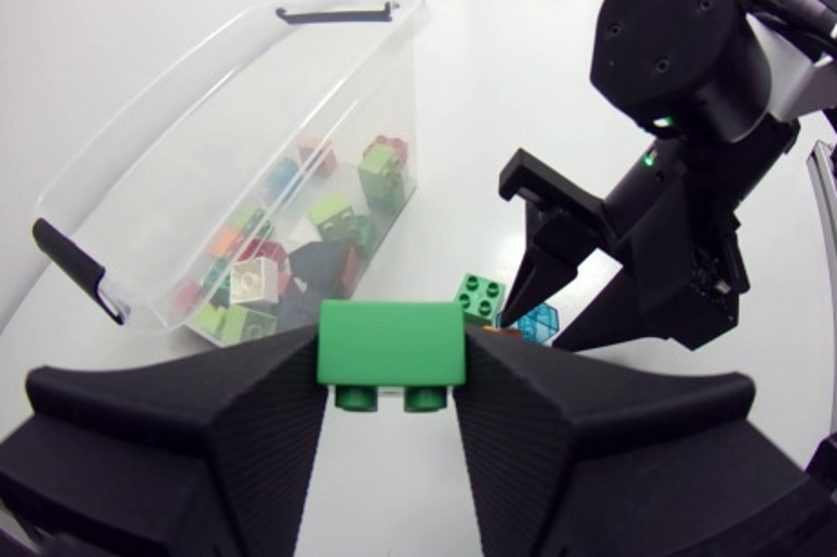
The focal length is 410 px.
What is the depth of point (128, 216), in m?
0.27
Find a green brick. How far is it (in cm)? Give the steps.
Pixel: (389, 342)
Edges: (320, 342), (463, 345)
Size in the image = √((463 - 320)² + (345 - 342)²) = 143 px
Actual size ≈ 3.1 cm
Distance from the camera = focal length × actual size / size in the image = 410 × 3.1 / 143 = 8.9 cm
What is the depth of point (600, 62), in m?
0.14
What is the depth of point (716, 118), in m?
0.12
